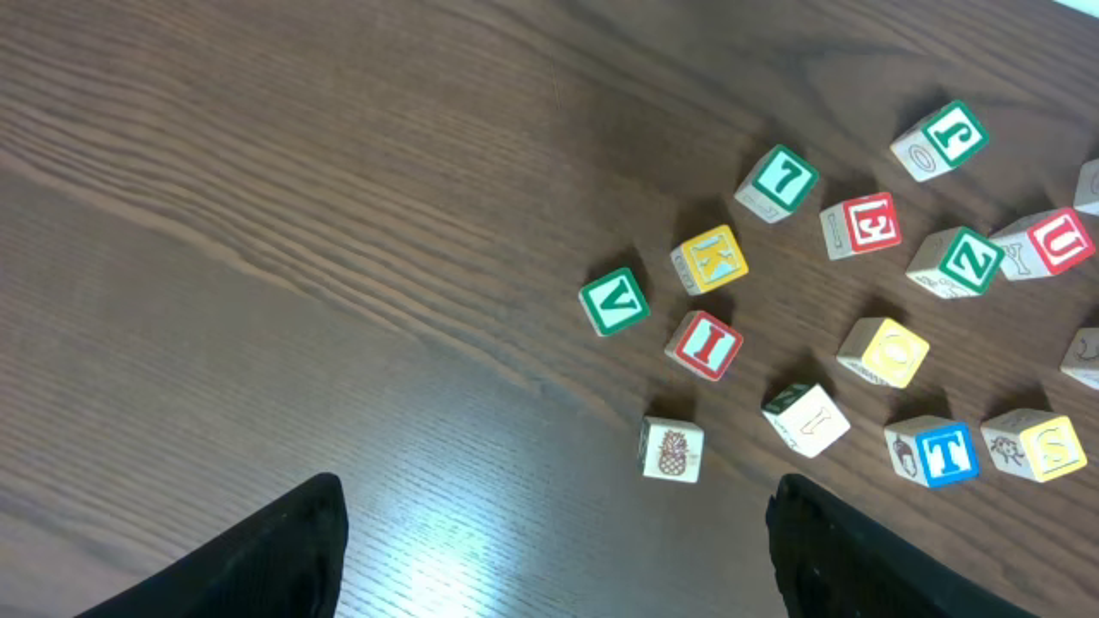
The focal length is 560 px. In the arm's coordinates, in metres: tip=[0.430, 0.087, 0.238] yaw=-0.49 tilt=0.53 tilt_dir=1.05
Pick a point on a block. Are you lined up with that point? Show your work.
Block: at (1036, 452)
Spot straight below the gripper: (543, 394)
Offset right in the picture ≈ 0.275 m
Offset up in the picture ≈ -0.027 m
Picture right, in the arm's axes = (cos(yaw), sin(yaw)) = (cos(-0.49), sin(-0.49)) = (0.882, -0.471)
Picture up, in the arm's axes = (-sin(yaw), cos(yaw)) = (0.471, 0.882)
Move = offset right × picture right + offset up × picture up = 0.275 × (0.882, -0.471) + (-0.027) × (0.471, 0.882) = (0.230, -0.153) m
Target = tip + move = (0.430, 0.087) + (0.230, -0.153) = (0.660, -0.066) m
Distance to move = √(0.230² + (-0.153)²) = 0.276 m
Lined up (within 0.02 m)? 0.276 ≥ 0.02, so no
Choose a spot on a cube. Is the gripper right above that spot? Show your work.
Cube: at (945, 139)
Spot straight below the gripper: (543, 394)
Offset right in the picture ≈ 0.227 m
Offset up in the picture ≈ 0.150 m
Picture right, in the arm's axes = (cos(yaw), sin(yaw)) = (cos(-0.49), sin(-0.49)) = (0.882, -0.471)
Picture up, in the arm's axes = (-sin(yaw), cos(yaw)) = (0.471, 0.882)
Move = offset right × picture right + offset up × picture up = 0.227 × (0.882, -0.471) + 0.150 × (0.471, 0.882) = (0.271, 0.025) m
Target = tip + move = (0.430, 0.087) + (0.271, 0.025) = (0.701, 0.112) m
Distance to move = √(0.271² + 0.025²) = 0.272 m
Lined up (within 0.02 m)? 0.272 ≥ 0.02, so no
